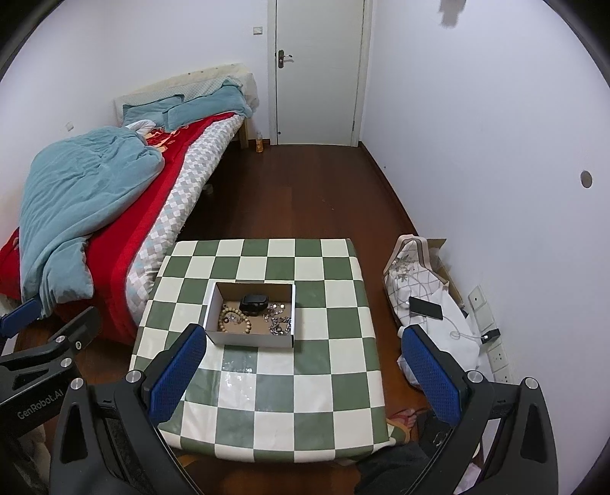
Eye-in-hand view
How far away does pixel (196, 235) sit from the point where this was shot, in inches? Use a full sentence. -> The distance from the camera to pixel (196, 235) is 52.3in.
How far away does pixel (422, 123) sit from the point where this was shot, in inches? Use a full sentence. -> The distance from the camera to pixel (422, 123) is 41.1in.
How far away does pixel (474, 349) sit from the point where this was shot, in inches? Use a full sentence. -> The distance from the camera to pixel (474, 349) is 24.4in.
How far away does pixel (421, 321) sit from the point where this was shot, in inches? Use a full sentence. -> The distance from the camera to pixel (421, 321) is 30.3in.
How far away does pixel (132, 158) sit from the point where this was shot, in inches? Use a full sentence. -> The distance from the camera to pixel (132, 158) is 29.9in.
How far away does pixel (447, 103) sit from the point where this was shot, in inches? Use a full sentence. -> The distance from the camera to pixel (447, 103) is 31.1in.
